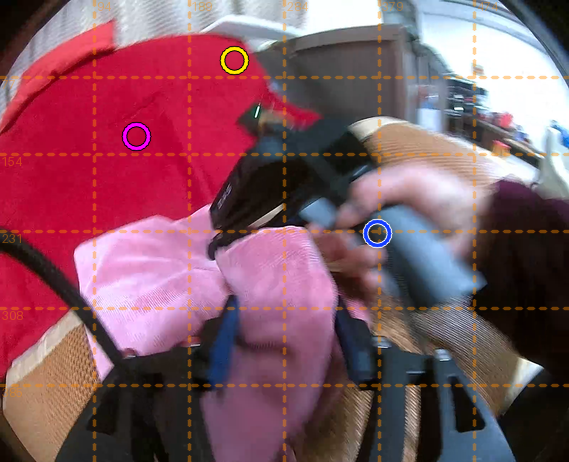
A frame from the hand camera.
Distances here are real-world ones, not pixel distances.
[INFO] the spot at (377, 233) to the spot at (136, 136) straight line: 18.5 inches
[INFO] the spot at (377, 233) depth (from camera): 5.0 inches
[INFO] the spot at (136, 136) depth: 13.2 inches
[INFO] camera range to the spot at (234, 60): 17.6 inches
